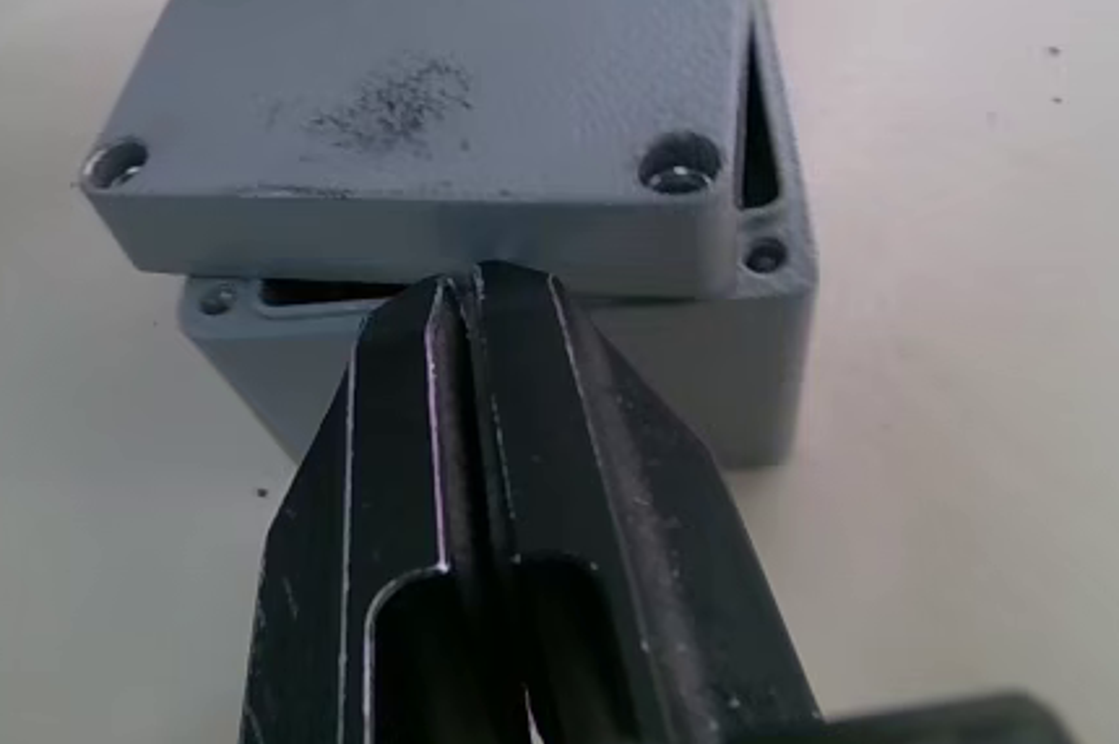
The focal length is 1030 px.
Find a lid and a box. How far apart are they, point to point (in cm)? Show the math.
Lid: at (441, 27), depth ≈ 11.0 cm
Box: at (714, 349), depth ≈ 10.7 cm
Offset in the image plane ≈ 4.5 cm
Depth offset = 11.0 - 10.7 = 0.3 cm
Total distance = √(offset in the image plane² + depth offset²) = √(4.5² + 0.3²) = 4.5 cm
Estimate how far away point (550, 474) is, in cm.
6.5
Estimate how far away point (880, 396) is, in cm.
13.0
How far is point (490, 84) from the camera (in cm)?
10.3
